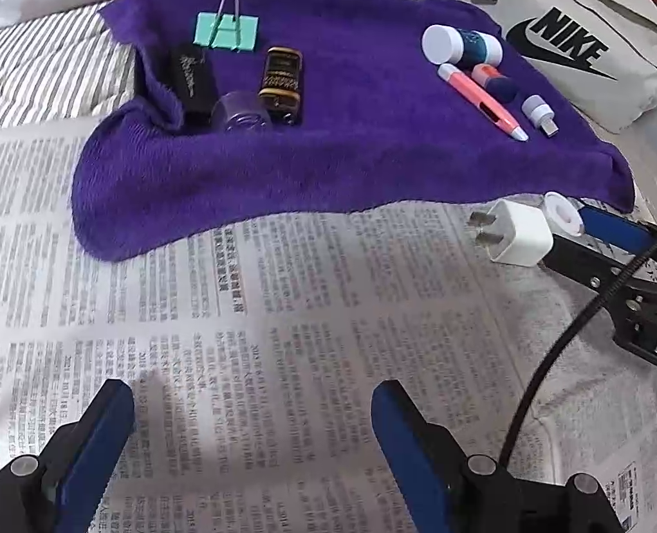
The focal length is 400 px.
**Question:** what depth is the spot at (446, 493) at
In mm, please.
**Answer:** 67 millimetres, roughly.

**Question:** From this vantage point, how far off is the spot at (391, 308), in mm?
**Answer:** Depth: 164 millimetres.

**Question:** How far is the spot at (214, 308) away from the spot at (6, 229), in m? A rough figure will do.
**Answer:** They're about 0.10 metres apart.

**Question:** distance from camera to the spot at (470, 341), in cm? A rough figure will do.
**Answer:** The depth is 17 centimetres.

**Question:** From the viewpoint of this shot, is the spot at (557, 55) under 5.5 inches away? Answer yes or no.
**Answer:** No

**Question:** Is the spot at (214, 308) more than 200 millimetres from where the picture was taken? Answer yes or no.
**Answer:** No

